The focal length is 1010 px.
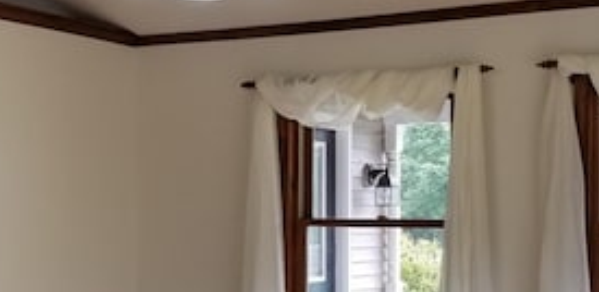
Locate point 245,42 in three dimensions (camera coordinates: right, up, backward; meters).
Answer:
(-0.27, 0.51, -5.01)

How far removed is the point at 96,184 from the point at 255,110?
90 centimetres

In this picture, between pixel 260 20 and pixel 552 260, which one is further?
pixel 260 20

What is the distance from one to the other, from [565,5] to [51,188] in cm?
246

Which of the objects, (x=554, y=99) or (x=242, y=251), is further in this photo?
(x=242, y=251)

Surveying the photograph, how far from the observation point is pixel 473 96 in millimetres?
4307

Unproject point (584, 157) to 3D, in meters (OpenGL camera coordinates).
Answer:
(1.17, -0.05, -4.10)

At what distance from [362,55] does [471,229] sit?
39.2 inches

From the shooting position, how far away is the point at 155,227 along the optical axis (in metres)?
5.23

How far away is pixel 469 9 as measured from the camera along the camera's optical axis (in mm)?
4414

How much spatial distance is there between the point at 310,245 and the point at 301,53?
0.92 metres

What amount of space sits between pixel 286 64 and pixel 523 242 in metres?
1.45

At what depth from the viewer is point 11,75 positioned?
4596mm

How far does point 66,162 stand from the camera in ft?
16.0

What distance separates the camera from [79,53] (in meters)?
4.96

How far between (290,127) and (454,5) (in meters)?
0.98

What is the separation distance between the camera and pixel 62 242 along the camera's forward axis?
4.82 meters

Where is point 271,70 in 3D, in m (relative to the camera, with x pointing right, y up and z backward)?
(-0.14, 0.36, -4.93)

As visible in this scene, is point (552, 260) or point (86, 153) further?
point (86, 153)

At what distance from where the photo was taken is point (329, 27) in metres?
4.76

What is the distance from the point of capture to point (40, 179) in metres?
4.71
